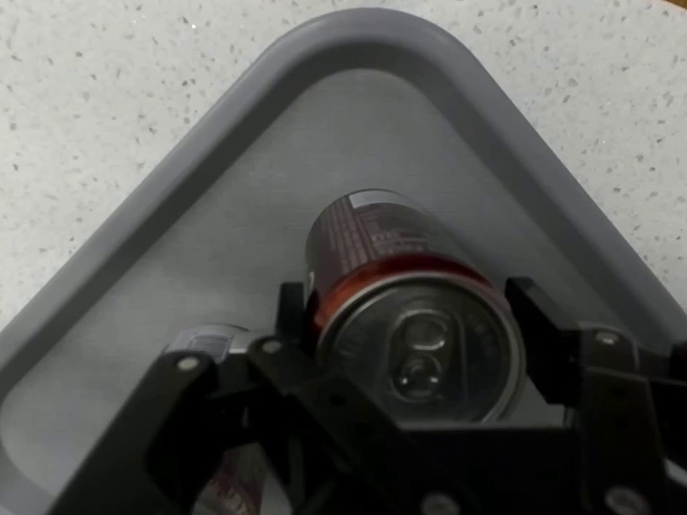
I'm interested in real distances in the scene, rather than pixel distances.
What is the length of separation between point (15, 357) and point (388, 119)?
0.192 meters

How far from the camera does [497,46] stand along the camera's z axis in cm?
21.2

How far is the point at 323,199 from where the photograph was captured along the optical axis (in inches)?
8.82

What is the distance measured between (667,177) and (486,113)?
0.302 feet

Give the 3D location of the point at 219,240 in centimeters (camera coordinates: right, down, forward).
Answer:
(-5.5, -0.7, 22.6)

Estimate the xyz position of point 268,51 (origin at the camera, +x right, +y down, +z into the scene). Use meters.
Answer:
(-0.028, -0.076, 0.190)

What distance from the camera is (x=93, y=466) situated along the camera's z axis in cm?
8.3

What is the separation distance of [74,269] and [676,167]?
258mm

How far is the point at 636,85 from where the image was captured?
8.71 inches

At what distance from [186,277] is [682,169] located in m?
0.221

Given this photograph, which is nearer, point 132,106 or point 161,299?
point 132,106

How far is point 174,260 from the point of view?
0.746 ft

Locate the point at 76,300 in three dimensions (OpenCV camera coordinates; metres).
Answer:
(-0.115, 0.019, 0.219)

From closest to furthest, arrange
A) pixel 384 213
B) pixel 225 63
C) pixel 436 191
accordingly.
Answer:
pixel 384 213, pixel 225 63, pixel 436 191

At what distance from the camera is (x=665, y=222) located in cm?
24.1

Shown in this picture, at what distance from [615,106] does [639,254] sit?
68 mm

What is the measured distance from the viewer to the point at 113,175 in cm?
21.7

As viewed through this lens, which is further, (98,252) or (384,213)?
(98,252)

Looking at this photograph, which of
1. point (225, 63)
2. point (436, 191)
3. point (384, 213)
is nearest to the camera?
point (384, 213)

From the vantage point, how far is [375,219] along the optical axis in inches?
6.91

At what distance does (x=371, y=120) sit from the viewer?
0.215 metres

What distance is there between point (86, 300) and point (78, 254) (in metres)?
0.026

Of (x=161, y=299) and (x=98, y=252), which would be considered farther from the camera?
(x=161, y=299)
